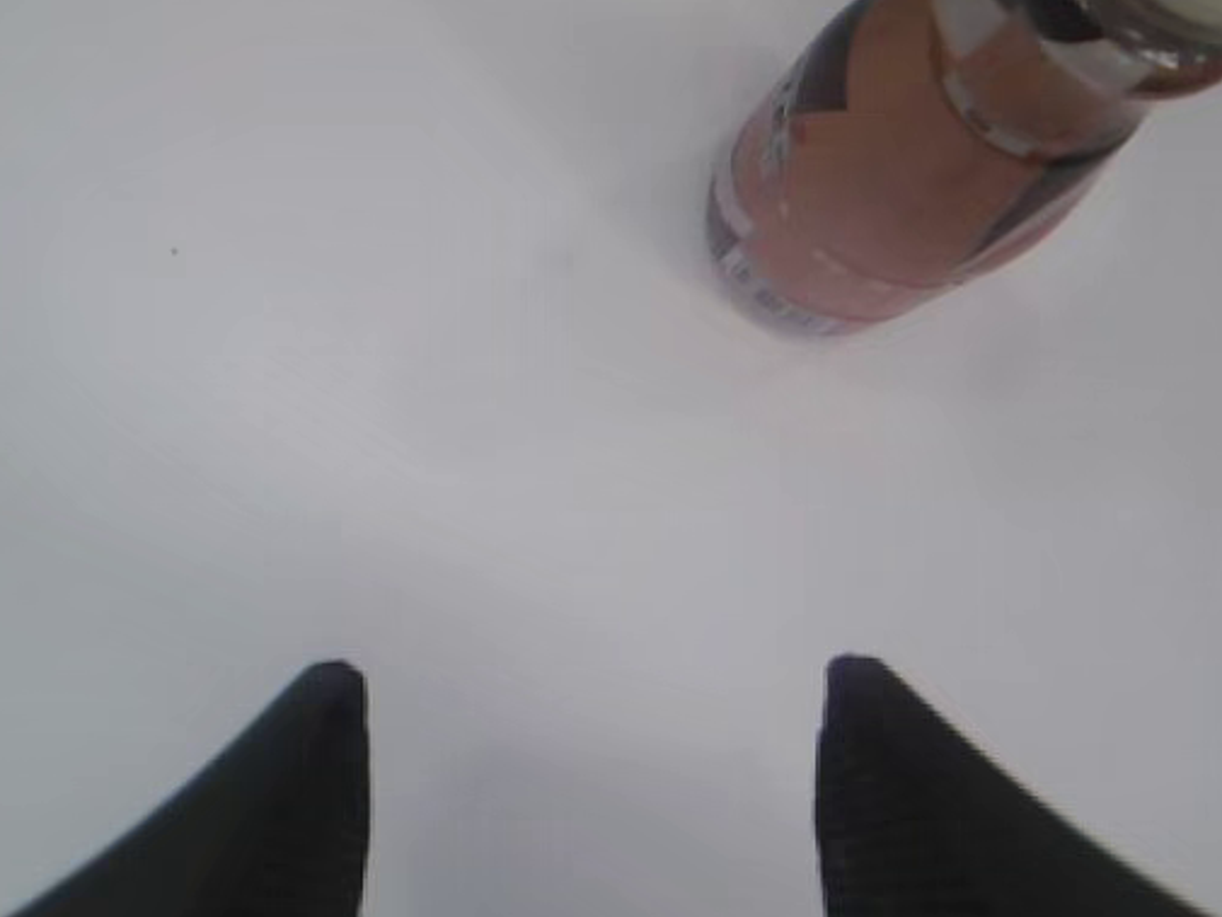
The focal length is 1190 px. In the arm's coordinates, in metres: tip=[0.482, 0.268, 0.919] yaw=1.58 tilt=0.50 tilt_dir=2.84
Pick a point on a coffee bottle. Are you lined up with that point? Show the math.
Coffee bottle: pixel (959, 122)
Going straight down, the gripper lands at: (477, 645)
Offset right in the picture ≈ 0.064 m
Offset up in the picture ≈ 0.085 m
Picture right, in the arm's axes = (cos(yaw), sin(yaw)) = (cos(1.58), sin(1.58)) = (-0.009, 1.000)
Picture up, in the arm's axes = (-sin(yaw), cos(yaw)) = (-1.000, -0.009)
Move = offset right · picture right + offset up · picture up = 0.064 · (-0.009, 1.000) + 0.085 · (-1.000, -0.009) = (-0.086, 0.063) m
Goal = tip + move = (0.482, 0.268) + (-0.086, 0.063) = (0.396, 0.331) m
Distance to move = √((-0.086)² + 0.063²) = 0.107 m
Lined up (within 0.02 m)? 0.107 ≥ 0.02, so no
